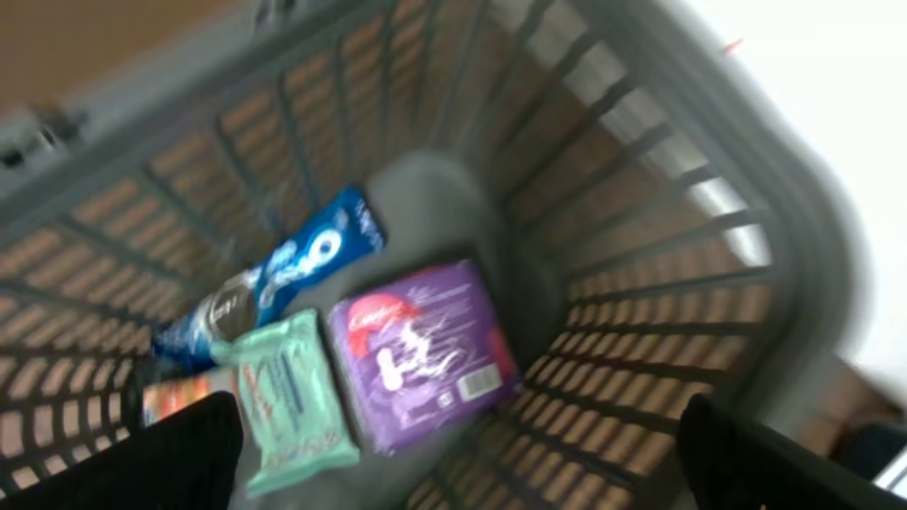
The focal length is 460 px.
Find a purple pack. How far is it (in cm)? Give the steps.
Location: (420, 346)
Edge pixels: (350, 383), (497, 326)
Size in pixels = sqrt((497 - 350)^2 + (383 - 326)^2) = 158 px
True size ≈ 12.5 cm
Distance from the camera = focal length * true size / size in pixels = 460 * 12.5 / 158 = 36.4 cm
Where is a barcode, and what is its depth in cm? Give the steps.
Location: (476, 383)
Edge pixels: (459, 391), (498, 374)
Size in pixels = sqrt((498 - 459)^2 + (391 - 374)^2) = 43 px
True size ≈ 3.5 cm
Distance from the camera = focal length * true size / size in pixels = 460 * 3.5 / 43 = 37.4 cm
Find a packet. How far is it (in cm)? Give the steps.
Location: (337, 235)
Edge pixels: (178, 362), (371, 213)
Size in pixels = sqrt((371 - 178)^2 + (362 - 213)^2) = 244 px
True size ≈ 19.4 cm
Distance from the camera = focal length * true size / size in pixels = 460 * 19.4 / 244 = 36.6 cm
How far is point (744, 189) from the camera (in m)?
0.261
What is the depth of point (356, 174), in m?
0.389
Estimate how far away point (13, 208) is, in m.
0.167
